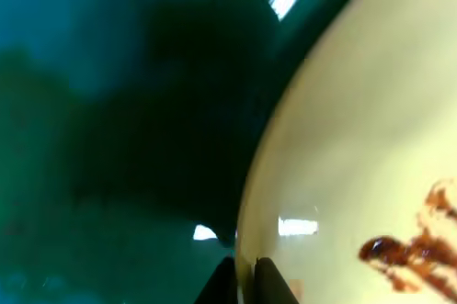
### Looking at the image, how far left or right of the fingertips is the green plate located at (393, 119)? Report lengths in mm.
Right: 47 millimetres

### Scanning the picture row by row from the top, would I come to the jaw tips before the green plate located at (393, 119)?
No

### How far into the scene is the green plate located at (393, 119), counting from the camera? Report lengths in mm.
93 millimetres

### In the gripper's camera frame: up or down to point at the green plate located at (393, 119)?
Up

